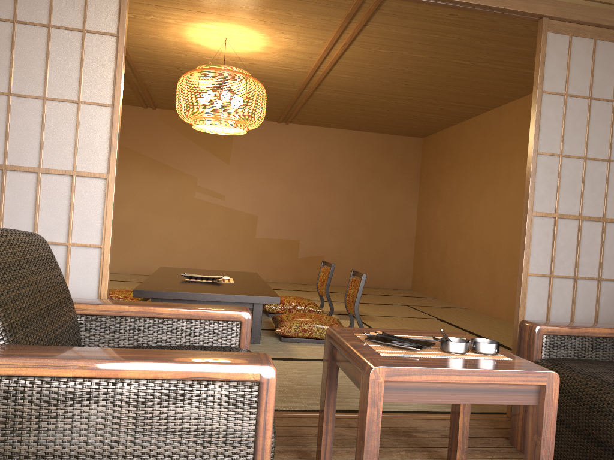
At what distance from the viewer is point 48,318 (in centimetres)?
148

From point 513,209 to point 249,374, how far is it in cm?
537

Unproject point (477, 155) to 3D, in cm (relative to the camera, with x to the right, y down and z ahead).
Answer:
(219, -110, 683)

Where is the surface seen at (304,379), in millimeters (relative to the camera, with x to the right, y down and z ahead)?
(-15, 780, 2986)

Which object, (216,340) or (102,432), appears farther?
(216,340)

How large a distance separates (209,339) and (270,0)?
292cm

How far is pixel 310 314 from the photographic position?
428cm

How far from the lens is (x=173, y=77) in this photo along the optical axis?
20.2 feet

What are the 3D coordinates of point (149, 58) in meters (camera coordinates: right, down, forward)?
(-1.64, -1.89, 5.51)

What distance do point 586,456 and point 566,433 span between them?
11 centimetres

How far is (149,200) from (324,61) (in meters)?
3.92

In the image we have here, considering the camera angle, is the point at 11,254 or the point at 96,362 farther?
the point at 11,254

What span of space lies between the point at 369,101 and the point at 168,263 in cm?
382

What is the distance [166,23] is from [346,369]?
3.86 meters

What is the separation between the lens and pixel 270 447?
3.89 feet

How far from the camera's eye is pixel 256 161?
8.22 meters

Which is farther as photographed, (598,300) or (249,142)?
(249,142)

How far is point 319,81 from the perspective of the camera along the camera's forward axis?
5794 mm

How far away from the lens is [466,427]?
6.27 ft

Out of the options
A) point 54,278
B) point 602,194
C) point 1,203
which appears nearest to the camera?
point 54,278

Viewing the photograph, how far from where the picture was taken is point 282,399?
2610 millimetres

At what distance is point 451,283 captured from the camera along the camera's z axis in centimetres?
731

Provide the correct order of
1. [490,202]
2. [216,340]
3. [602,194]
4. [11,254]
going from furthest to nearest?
1. [490,202]
2. [602,194]
3. [216,340]
4. [11,254]
